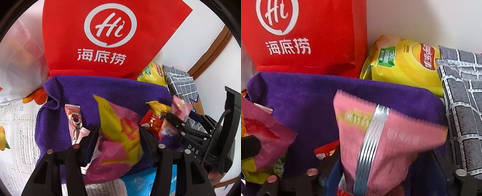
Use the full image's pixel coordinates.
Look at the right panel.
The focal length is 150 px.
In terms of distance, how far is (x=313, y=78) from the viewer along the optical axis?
225 millimetres

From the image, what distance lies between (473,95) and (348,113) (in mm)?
215

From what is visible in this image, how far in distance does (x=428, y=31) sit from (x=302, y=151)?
312 millimetres

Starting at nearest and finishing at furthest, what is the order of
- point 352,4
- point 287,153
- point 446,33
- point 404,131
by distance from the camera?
point 404,131, point 352,4, point 287,153, point 446,33

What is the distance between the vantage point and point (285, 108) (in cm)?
23.0

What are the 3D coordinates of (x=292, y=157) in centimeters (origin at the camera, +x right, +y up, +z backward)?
(-10.2, -8.2, -17.9)

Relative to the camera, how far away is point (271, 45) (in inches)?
7.72

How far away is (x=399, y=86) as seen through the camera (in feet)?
0.672

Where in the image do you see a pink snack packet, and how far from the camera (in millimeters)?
(384, 141), 77 millimeters

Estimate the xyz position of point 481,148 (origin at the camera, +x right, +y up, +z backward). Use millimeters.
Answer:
(143, -61, -124)

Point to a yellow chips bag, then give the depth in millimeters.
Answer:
(407, 63), 221 millimeters

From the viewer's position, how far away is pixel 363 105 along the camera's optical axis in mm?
85

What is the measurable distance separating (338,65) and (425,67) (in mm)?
138

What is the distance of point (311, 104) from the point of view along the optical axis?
229mm

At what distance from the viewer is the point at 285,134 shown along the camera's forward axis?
0.472 ft

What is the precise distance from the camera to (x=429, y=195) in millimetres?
111

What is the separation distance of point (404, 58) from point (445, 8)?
0.463ft

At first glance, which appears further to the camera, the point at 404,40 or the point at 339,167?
the point at 404,40
